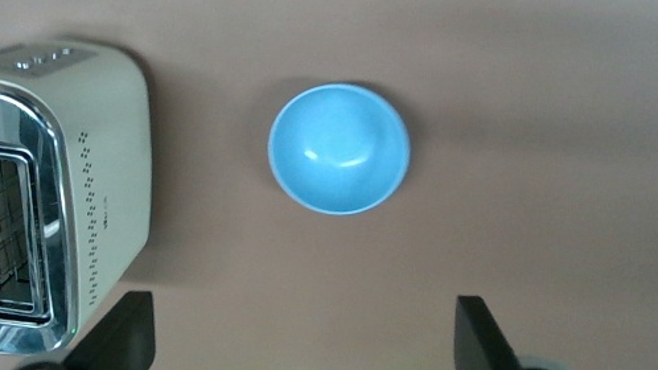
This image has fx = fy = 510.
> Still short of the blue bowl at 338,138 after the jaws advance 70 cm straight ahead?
No.
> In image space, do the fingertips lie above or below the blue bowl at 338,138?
The fingertips appear below the blue bowl at 338,138 in the photo.
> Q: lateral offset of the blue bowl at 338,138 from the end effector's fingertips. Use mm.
Just about 10 mm to the right.
